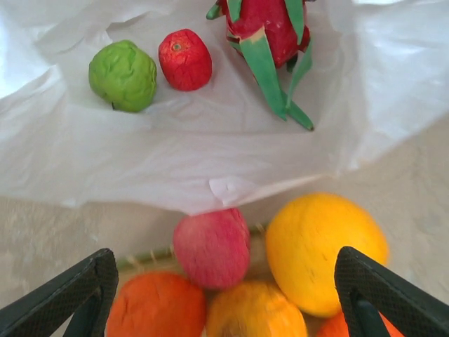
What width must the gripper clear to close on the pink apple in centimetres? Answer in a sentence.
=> It's about 5.2cm across.
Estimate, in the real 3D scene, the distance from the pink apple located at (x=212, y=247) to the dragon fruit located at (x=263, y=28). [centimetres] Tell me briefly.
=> ~21.4cm
